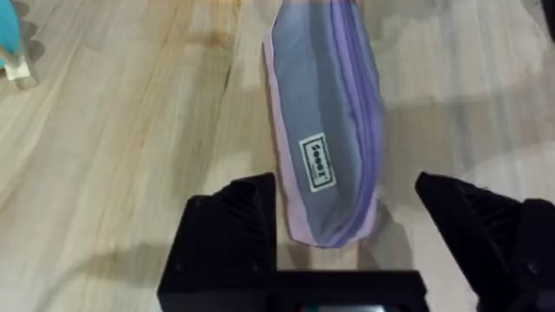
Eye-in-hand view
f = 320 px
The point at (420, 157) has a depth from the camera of 0.304 m.
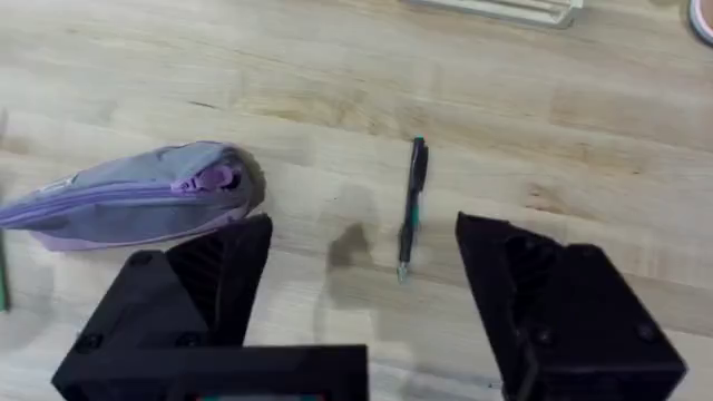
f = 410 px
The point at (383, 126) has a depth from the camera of 0.430 m.
